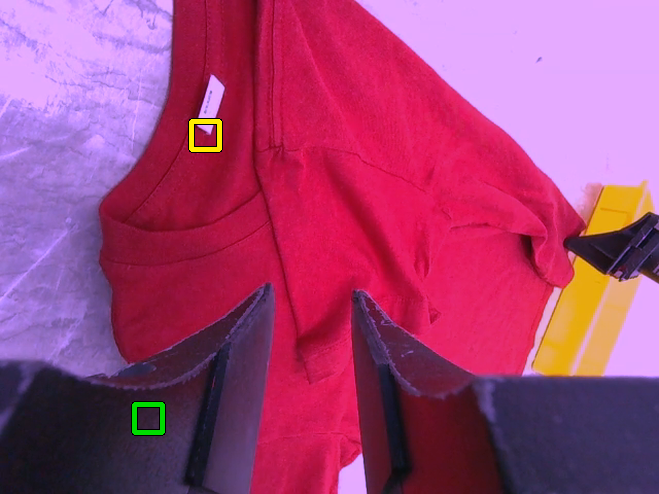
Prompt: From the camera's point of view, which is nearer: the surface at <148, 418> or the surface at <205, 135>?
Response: surface at <148, 418>

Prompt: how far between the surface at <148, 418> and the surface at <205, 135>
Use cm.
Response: 20

